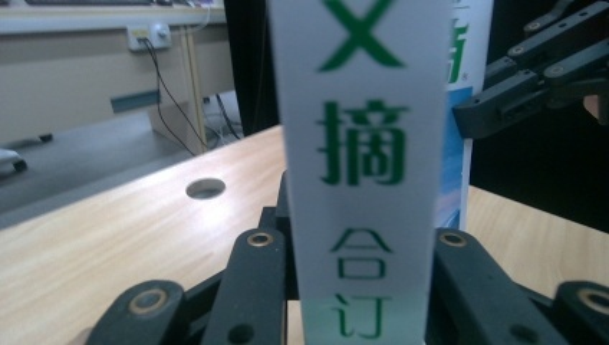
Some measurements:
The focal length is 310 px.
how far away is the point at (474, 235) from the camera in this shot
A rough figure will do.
0.35 m
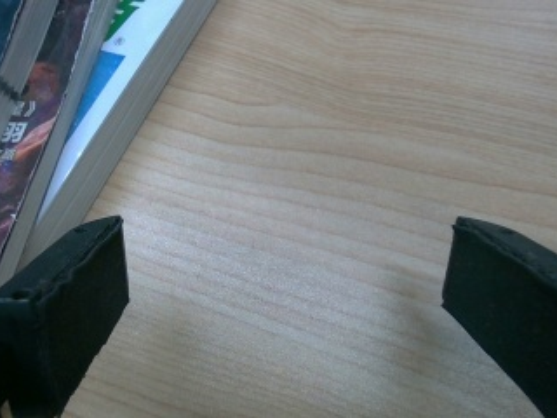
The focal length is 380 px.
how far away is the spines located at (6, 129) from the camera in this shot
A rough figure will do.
0.11 m
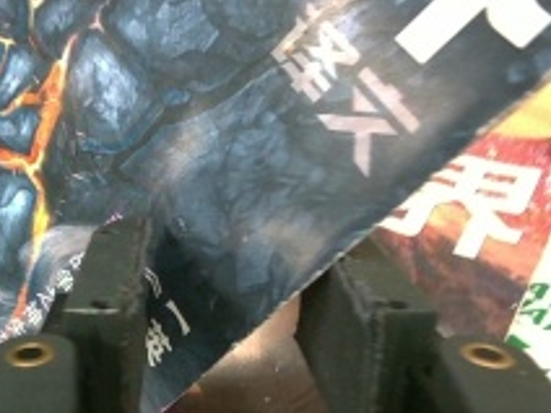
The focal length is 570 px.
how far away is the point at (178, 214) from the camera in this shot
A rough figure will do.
0.11 m
